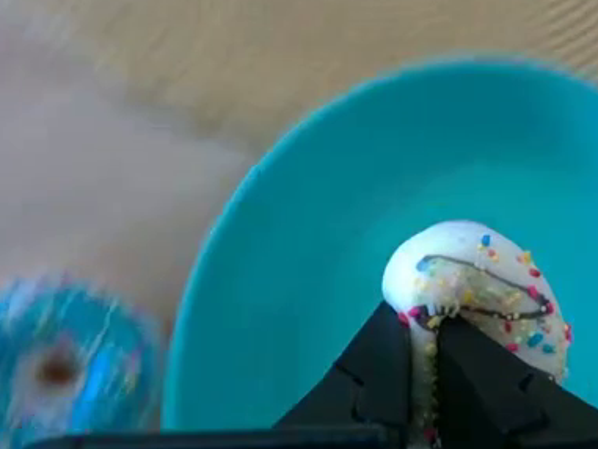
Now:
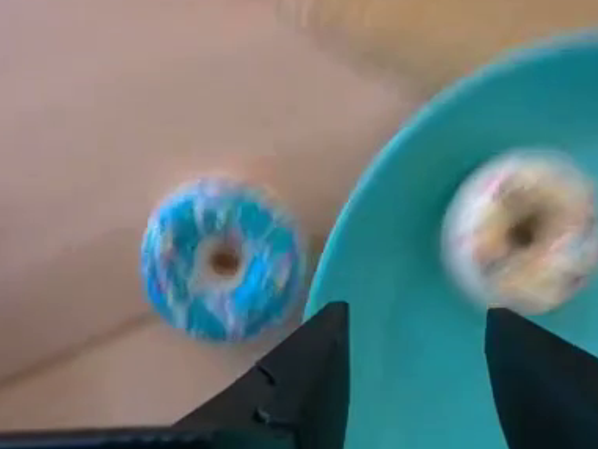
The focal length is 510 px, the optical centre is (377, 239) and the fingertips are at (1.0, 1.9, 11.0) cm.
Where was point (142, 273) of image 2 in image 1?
out of view
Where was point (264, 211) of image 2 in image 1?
[96, 302]
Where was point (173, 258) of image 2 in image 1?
out of view
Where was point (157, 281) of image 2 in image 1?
out of view
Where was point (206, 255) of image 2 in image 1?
[32, 369]
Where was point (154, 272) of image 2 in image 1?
out of view
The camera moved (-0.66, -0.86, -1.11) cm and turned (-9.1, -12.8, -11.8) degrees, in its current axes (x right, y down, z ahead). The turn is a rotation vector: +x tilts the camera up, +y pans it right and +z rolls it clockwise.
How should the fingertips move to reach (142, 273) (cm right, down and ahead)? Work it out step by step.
In image 1: out of view, so can't triangulate
Estimated depth ≈ 15.0 cm
Right of the camera = (x − centre x) × depth ÷ focal length = (142 − 377) × 15.0 ÷ 510 = -6.9 cm
Down from the camera = (y − centre y) × depth ÷ focal length = (273 − 239) × 15.0 ÷ 510 = 1.0 cm
From the fingertips = (right, down, depth) − fingertips = (-6.9, 1.0, 15.0) − (1.0, 1.9, 11.0) = (-7.9, -0.9, 4.0) cm
Between the fingers? no
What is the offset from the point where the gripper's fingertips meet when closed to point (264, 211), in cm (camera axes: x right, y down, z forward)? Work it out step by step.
In image 1: (96, 302)
Lens distortion: small
Corrected for the turn = (96, 302) rotated by (9.1, 12.8, 11.8) degrees = (231, 176)
Parallax in y = 176 − 211 = -35 px
Pixels from centre = 176 − 239 = -63 px
Depth = (focal length × move down − pixels from centre × move ahead) ÷ parallax = (510 × (-0.86) − (-63) × (-1.11)) ÷ (-35) = (-438.6 − 69.93) ÷ (-35) = -508.53 ÷ (-35) = 14.5 cm
Right of the camera = (x − centre x) × depth ÷ focal length = (264 − 377) × 14.5 ÷ 510 = -3.2 cm
Down from the camera = (y − centre y) × depth ÷ focal length = (211 − 239) × 14.5 ÷ 510 = -0.8 cm
From the fingertips = (right, down, depth) − fingertips = (-3.2, -0.8, 14.5) − (1.0, 1.9, 11.0) = (-4.2, -2.7, 3.5) cm
Between the fingers? no
